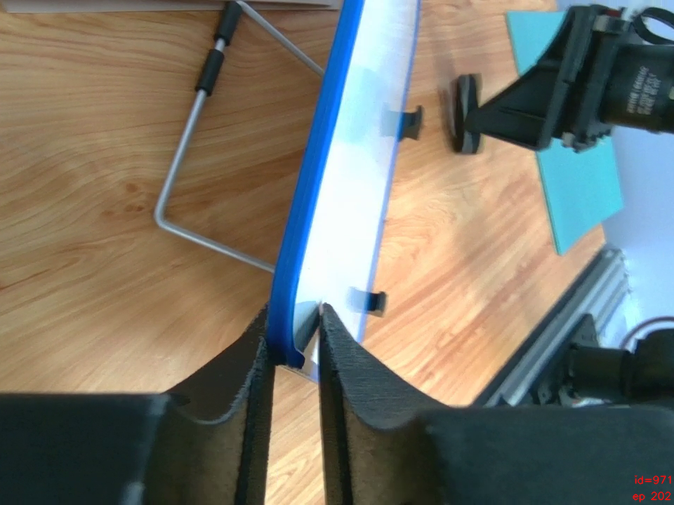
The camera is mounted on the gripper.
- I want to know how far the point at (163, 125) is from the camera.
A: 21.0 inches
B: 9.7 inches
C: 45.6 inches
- B
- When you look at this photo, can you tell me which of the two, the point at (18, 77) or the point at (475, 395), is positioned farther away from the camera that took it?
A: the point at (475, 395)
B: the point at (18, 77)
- A
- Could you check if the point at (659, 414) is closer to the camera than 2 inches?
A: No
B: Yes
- B
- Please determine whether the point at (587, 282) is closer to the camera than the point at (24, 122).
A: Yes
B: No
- B
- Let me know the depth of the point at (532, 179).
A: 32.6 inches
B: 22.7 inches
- B
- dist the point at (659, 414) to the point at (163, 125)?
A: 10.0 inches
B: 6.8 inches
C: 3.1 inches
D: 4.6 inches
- A
